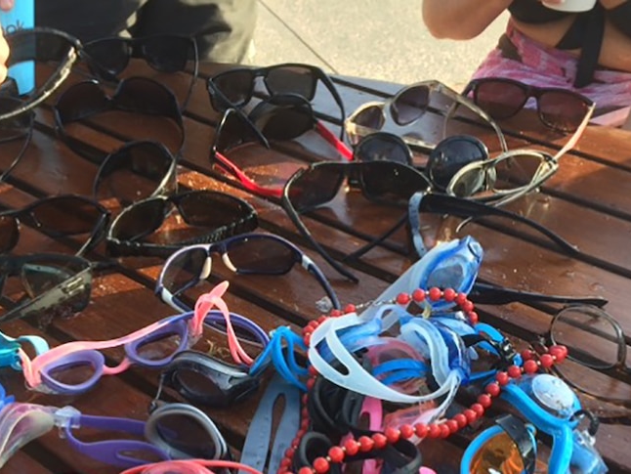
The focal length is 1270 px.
Query: Tell me how long the pair of black sunglasses @ 191,210 is, end to end. [mm]
Result: 130 mm
Query: How far away from the viewer does the pair of black sunglasses @ 191,210 sit (mm)?
Result: 1121 mm
